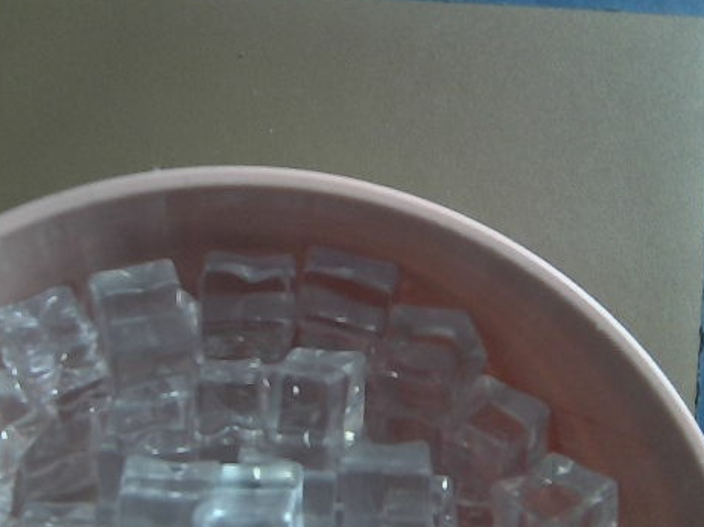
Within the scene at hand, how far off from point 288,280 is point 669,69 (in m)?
0.148

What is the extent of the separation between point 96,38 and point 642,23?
17.3cm

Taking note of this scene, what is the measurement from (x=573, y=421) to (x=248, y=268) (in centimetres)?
8.8

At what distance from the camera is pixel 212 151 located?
21.9 cm

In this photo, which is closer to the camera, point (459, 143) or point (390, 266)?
point (390, 266)

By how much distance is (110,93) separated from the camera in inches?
8.47

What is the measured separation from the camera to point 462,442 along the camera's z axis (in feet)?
0.584

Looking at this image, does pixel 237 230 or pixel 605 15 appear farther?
pixel 605 15

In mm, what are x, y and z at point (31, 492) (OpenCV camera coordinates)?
(-80, 57, 171)

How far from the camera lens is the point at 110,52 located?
0.704ft

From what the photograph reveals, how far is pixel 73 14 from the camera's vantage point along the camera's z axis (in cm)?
21.3

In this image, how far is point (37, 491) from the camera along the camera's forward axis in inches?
6.74

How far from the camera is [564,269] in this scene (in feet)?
0.763

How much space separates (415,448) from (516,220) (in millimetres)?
89

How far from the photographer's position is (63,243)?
139 mm

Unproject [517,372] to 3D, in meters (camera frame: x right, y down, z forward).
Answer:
(0.041, 0.027, 0.178)

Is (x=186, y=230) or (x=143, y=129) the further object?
(x=143, y=129)

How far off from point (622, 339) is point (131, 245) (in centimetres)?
10.4

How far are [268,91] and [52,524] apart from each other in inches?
5.40

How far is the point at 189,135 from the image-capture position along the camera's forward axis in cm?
21.8

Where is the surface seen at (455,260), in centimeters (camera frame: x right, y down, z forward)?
(2.1, -0.1, 14.5)
